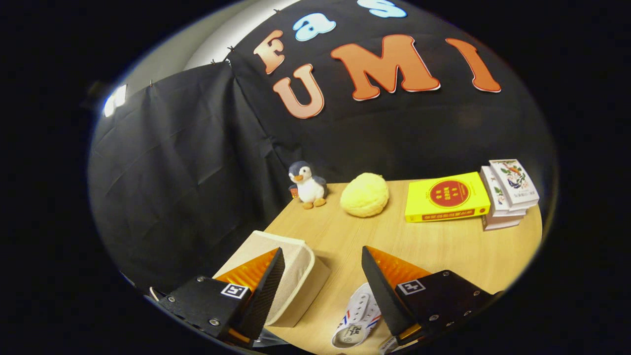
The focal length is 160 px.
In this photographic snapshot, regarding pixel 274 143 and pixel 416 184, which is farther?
pixel 274 143

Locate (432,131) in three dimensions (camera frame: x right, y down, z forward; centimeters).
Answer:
(42.5, -23.0, 48.6)

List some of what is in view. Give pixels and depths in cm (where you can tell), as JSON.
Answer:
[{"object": "white shoe", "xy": [358, 318]}, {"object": "storage box", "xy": [296, 276], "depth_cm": 27.2}]

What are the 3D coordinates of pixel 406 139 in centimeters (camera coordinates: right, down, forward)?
(34.9, -20.8, 57.8)

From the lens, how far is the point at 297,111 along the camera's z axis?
780 millimetres

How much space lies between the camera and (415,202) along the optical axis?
0.437 m

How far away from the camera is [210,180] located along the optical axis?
2.623 ft

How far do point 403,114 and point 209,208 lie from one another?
1122 mm

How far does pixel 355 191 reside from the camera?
51.7 cm

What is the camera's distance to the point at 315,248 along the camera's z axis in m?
0.503

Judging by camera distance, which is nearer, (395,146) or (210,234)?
(395,146)

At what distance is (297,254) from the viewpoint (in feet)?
0.975

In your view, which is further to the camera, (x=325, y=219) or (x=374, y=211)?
(x=325, y=219)

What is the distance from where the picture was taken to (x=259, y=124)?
3.181ft

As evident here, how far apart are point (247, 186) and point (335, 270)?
2.740 feet

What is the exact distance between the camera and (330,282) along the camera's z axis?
0.365 meters

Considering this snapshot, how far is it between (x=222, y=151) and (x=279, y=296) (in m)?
0.950

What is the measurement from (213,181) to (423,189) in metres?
1.046
